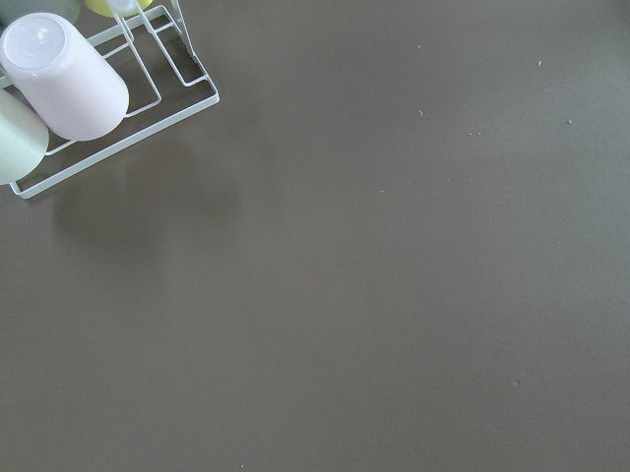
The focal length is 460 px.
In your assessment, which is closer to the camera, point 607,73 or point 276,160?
point 276,160

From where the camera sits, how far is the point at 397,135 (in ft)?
1.66

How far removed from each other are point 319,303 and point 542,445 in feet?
0.84

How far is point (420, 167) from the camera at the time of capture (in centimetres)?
50.0

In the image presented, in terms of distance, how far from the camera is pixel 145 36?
510mm

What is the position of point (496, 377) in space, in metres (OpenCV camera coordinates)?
(0.179, 0.137, 0.452)

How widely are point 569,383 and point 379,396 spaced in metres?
0.19

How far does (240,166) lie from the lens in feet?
1.59

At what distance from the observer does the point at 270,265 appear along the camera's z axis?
1.516 ft

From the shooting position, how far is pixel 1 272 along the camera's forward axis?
1.448 ft

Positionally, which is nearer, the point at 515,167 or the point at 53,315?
the point at 53,315

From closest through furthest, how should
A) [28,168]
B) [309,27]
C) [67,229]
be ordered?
1. [28,168]
2. [67,229]
3. [309,27]

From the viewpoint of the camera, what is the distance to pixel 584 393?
0.45 metres

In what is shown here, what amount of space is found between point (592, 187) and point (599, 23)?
0.22 m

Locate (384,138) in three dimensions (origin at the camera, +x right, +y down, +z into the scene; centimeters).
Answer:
(7.6, -11.1, 50.5)

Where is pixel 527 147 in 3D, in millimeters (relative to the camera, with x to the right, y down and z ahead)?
(238, -102, 515)

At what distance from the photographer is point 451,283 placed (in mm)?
471

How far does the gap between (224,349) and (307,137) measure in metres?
0.24

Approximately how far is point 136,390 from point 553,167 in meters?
0.49

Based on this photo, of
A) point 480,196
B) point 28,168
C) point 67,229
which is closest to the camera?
point 28,168

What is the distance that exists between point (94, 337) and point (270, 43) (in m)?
0.36

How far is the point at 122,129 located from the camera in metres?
0.48

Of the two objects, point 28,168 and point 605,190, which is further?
point 605,190
